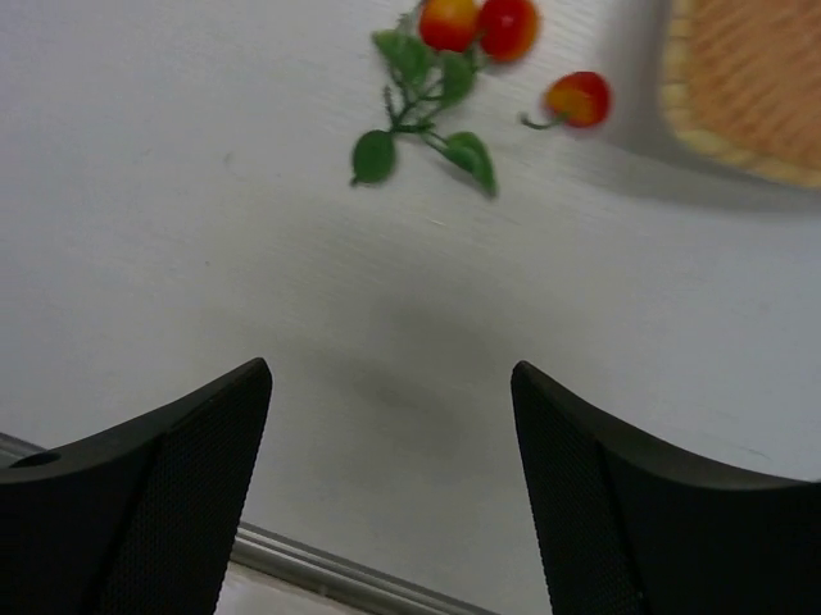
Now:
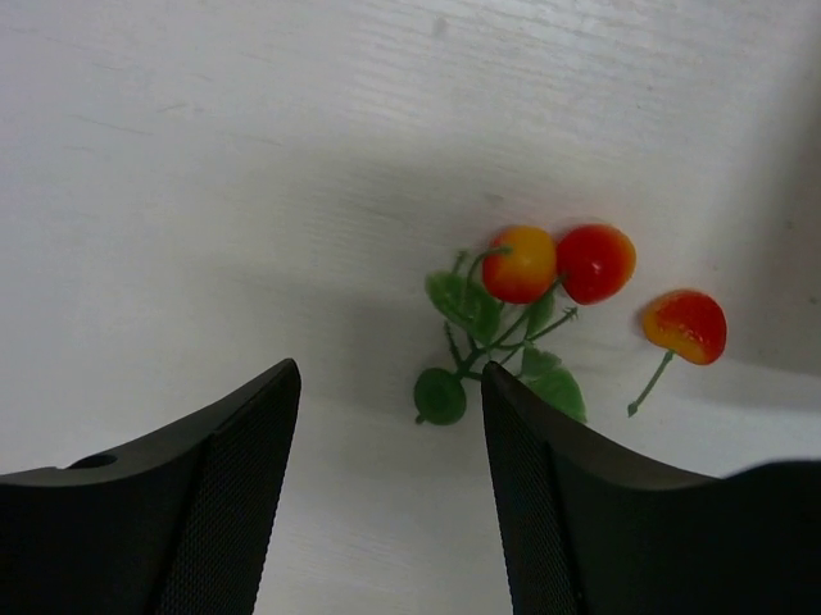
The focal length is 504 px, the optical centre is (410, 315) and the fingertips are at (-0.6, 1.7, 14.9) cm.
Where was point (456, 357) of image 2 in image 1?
[391, 114]
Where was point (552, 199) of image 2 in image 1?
out of view
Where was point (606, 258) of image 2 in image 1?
[516, 13]
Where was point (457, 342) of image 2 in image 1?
[393, 101]
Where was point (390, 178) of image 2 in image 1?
out of view
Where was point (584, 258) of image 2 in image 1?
[499, 15]
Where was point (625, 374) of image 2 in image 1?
[532, 155]
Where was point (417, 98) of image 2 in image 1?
out of view
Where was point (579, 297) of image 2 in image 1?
[494, 55]
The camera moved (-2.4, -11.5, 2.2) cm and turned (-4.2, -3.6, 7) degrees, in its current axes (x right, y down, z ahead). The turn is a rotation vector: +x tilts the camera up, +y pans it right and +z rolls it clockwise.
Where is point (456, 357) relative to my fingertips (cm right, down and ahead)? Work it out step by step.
In image 1: (391, 114)
Lens distortion: small
With the camera's turn undone = (391, 114) rotated by (4.2, 3.6, -7) degrees = (395, 72)
Parallax in y = 72 - 357 = -285 px
Pixels from centre = 72 - 315 = -243 px
Depth = (focal length * move down - pixels from centre * move ahead) / parallax = (504 * (-11.5) - (-243) * 2.2) / (-285) = (-5796 - (-534.6)) / (-285) = -5261.4 / (-285) = 18.5 cm
Right of the camera = (x - centre x) * depth / focal length = (456 - 410) * 18.5 / 504 = 1.7 cm
Down from the camera = (y - centre y) * depth / focal length = (357 - 315) * 18.5 / 504 = 1.5 cm
Offset = (right, down, depth) - fingertips = (1.7, 1.5, 18.5) - (-0.6, 1.7, 14.9) = (2.3, -0.2, 3.6) cm
Between the fingers? no
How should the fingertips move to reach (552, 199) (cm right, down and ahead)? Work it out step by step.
In image 1: out of view, so can't triangulate
Depth: about 16.3 cm
Right of the camera = (x - centre x) * depth / focal length = (552 - 410) * 16.3 / 504 = 4.6 cm
Down from the camera = (y - centre y) * depth / focal length = (199 - 315) * 16.3 / 504 = -3.8 cm
Offset = (right, down, depth) - fingertips = (4.6, -3.8, 16.3) - (-0.6, 1.7, 14.9) = (5.2, -5.5, 1.4) cm
Between the fingers? no
